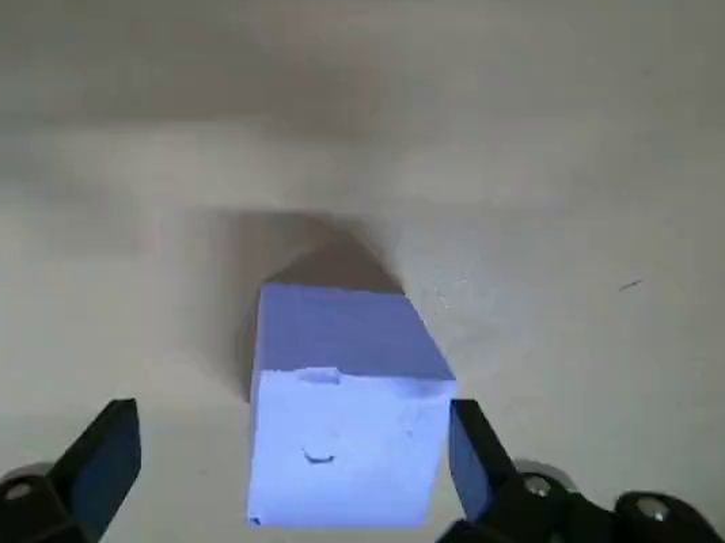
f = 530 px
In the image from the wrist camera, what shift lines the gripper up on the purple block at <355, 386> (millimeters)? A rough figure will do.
Right by 16 mm; up by 8 mm

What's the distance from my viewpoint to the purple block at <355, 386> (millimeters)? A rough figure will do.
149 mm

